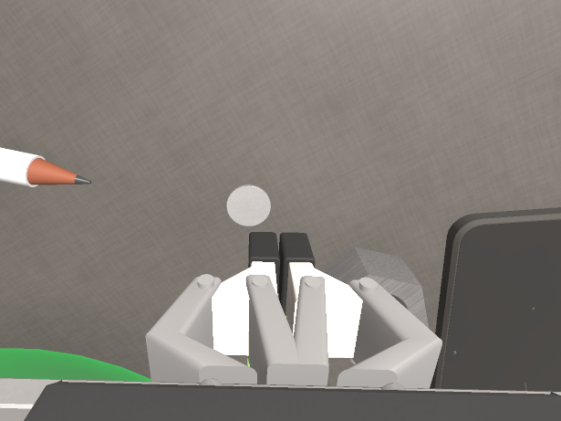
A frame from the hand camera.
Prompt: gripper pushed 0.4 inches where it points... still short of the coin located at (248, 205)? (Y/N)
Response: Y.

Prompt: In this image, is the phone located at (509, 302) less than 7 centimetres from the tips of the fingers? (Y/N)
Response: N.

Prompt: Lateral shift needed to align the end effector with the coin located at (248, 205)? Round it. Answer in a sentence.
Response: For the fingers to line up with the coin located at (248, 205), the hand should shift 1 centimetre to the left.

